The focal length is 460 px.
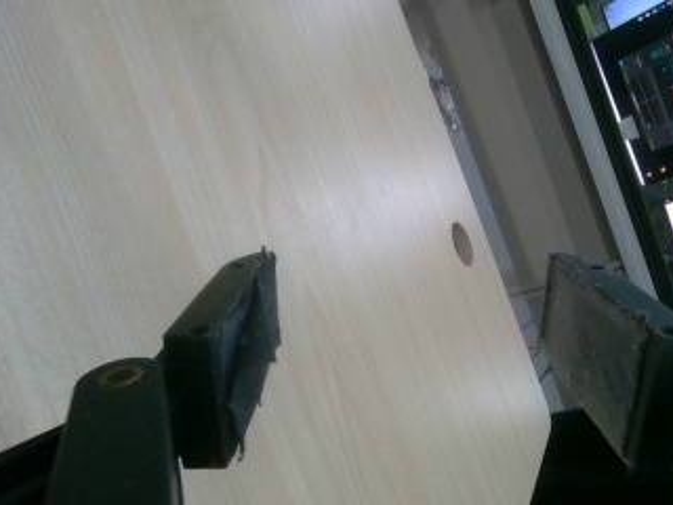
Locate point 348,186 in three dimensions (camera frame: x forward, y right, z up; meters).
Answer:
(0.349, 0.010, 0.051)

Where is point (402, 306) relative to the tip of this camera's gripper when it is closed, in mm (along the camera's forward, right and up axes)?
(254, 37, -37)

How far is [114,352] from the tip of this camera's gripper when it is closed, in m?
0.13

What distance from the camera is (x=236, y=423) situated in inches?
3.03

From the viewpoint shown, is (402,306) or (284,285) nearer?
(284,285)

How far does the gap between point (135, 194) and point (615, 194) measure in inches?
60.70

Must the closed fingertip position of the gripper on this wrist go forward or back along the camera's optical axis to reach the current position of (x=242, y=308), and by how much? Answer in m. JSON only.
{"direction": "back", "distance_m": 0.030}

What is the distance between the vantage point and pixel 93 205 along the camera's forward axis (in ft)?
0.63

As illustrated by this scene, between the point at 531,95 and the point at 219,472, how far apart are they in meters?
1.76

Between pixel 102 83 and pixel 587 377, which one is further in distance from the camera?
pixel 102 83

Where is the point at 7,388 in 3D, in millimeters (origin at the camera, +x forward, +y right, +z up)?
(153, -105, -44)

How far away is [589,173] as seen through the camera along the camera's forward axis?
5.167 ft

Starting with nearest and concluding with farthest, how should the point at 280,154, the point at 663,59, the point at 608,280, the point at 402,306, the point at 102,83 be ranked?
the point at 608,280
the point at 102,83
the point at 280,154
the point at 402,306
the point at 663,59

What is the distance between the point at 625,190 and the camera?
1.38 metres

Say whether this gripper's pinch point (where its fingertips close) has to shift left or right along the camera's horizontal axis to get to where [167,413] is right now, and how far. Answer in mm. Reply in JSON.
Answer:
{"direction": "left", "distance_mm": 38}

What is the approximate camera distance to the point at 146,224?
0.681 feet

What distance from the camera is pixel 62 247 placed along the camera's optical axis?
178 millimetres

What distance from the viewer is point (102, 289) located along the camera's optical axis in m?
0.18

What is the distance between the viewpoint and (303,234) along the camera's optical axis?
29.1 centimetres

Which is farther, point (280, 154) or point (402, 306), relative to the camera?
point (402, 306)

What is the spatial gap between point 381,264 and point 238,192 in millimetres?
141

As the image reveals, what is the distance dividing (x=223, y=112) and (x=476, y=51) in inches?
66.96

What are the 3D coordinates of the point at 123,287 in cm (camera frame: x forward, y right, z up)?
(19.2, -8.6, -1.4)

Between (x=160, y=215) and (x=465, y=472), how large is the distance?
1.034 ft

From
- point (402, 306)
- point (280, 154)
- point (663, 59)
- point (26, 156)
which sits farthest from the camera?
point (663, 59)

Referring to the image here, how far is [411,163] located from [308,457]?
30.3cm

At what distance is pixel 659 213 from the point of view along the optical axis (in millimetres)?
1507
